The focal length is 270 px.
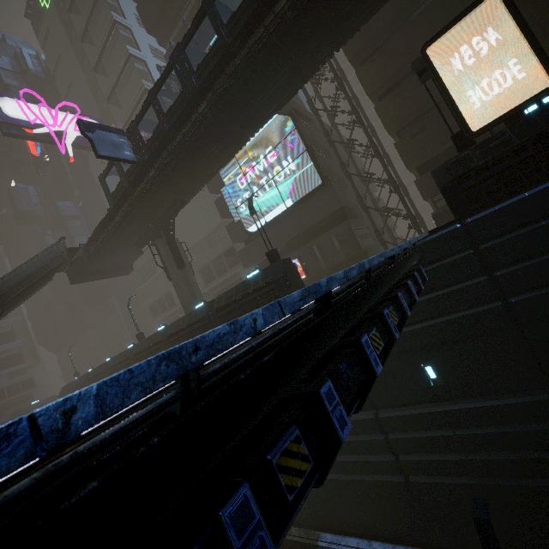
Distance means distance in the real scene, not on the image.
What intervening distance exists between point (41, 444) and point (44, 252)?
97.5 feet

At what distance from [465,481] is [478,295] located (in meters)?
7.21

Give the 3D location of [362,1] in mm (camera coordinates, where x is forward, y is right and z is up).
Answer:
(12906, 4134, 12846)

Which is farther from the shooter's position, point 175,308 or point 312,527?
point 175,308

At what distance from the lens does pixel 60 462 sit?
1122 mm

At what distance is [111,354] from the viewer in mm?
59531

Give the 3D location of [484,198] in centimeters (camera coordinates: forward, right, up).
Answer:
(898, 686, 248)

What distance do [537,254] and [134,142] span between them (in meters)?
22.1

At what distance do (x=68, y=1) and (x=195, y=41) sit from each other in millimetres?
41608

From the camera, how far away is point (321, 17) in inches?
503

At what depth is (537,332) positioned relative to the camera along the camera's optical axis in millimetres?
8578

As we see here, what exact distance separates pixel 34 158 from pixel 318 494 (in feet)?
283

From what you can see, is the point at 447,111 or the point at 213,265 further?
the point at 213,265

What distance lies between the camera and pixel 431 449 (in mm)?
10773

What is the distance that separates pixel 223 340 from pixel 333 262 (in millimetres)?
22348

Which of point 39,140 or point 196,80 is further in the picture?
point 39,140

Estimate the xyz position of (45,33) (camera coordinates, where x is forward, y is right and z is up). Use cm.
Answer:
(5166, -4302, 4528)

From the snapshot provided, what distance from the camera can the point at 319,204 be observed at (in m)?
22.9

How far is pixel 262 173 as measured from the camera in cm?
2506

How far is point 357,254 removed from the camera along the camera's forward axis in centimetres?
2178

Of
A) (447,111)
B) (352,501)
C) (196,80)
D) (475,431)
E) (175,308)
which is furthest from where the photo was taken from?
(175,308)

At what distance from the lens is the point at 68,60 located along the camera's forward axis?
161 ft

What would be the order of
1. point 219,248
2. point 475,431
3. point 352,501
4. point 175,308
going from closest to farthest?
point 475,431
point 352,501
point 219,248
point 175,308
